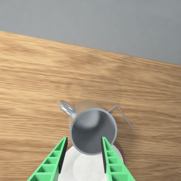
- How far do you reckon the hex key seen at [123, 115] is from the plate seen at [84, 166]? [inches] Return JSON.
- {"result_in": 5.9}
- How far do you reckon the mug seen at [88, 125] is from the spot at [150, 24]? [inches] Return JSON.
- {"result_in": 42.9}
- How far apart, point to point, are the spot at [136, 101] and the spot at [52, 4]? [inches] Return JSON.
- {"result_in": 37.3}
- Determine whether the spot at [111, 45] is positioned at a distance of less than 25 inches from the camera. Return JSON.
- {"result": false}
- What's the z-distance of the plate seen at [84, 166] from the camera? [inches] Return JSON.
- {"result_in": 11.7}
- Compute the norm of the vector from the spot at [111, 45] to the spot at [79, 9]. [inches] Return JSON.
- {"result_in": 13.6}
